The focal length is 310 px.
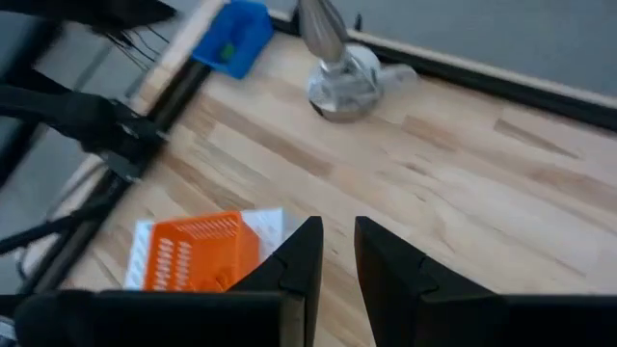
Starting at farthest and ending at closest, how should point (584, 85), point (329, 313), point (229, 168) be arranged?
point (584, 85)
point (229, 168)
point (329, 313)

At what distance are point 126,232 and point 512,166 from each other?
0.670m

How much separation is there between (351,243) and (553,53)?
4.686ft

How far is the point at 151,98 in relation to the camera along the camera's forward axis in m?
0.717

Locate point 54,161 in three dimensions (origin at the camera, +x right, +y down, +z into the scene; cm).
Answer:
(-173.6, -9.2, 211.5)

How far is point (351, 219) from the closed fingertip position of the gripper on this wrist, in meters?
0.361

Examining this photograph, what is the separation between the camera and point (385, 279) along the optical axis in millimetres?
75

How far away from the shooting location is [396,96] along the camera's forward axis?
0.504 metres

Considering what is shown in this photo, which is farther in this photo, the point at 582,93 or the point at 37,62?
the point at 37,62

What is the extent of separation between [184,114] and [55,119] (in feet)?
0.733

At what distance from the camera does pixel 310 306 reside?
74mm

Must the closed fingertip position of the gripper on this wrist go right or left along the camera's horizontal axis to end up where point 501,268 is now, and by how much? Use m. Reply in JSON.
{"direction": "right", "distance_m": 0.224}

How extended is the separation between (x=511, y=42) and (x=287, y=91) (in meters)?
1.306

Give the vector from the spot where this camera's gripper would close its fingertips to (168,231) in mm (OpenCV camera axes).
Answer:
(-163, 43, 230)

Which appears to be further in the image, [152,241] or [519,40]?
[519,40]

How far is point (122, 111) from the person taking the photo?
671 millimetres

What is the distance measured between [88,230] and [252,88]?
442 millimetres

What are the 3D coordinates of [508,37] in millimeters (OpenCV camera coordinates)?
(903, -622, 1398)

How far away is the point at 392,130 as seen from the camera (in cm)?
48.7

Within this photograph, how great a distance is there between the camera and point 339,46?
1.405 feet

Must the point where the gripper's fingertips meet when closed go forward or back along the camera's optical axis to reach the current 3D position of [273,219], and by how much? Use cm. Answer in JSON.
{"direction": "forward", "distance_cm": 24.3}

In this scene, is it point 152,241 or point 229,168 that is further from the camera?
point 229,168

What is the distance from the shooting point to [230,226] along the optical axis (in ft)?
1.078

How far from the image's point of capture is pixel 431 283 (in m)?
0.060

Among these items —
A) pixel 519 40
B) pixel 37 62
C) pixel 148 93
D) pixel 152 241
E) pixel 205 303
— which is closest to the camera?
pixel 205 303

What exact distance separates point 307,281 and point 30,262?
86.3 centimetres

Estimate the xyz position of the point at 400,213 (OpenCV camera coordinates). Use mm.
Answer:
(130, 54, 441)
